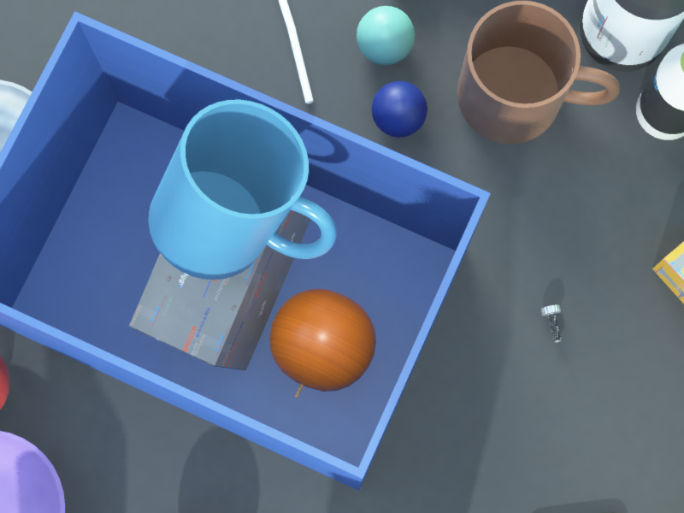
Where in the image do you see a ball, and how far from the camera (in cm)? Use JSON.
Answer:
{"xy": [399, 109], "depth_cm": 103.6}

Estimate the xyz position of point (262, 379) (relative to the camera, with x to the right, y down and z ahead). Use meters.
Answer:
(-0.059, 0.092, 1.032)

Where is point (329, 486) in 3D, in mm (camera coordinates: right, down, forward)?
(-9, 170, 1018)

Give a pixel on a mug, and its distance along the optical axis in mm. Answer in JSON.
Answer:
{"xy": [240, 179], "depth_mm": 954}

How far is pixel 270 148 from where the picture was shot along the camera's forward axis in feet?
2.97

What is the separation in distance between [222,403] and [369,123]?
0.24 meters

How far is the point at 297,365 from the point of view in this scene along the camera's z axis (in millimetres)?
970

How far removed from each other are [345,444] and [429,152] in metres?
0.23

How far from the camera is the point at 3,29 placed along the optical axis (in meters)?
1.09

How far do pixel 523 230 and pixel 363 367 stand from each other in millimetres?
176

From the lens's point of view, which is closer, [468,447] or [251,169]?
[251,169]

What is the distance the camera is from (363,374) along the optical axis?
1033 millimetres

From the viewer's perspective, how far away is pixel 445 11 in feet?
3.60

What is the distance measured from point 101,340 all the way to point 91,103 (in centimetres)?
17.7

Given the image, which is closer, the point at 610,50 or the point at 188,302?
the point at 188,302

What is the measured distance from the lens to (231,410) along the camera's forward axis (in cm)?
86.0

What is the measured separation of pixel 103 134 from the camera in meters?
1.07

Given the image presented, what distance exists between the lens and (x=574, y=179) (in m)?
1.07

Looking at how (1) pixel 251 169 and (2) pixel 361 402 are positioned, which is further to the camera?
(2) pixel 361 402
